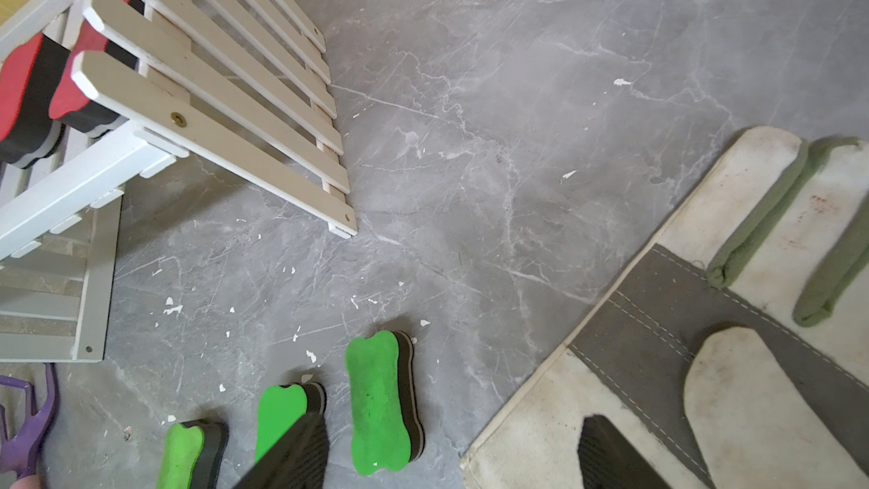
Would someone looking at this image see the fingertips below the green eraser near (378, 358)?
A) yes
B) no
A)
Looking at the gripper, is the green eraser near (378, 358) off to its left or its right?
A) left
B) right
A)
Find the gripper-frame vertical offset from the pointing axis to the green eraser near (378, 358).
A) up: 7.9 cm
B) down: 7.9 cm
B)
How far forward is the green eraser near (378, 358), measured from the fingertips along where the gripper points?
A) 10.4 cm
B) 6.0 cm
A)
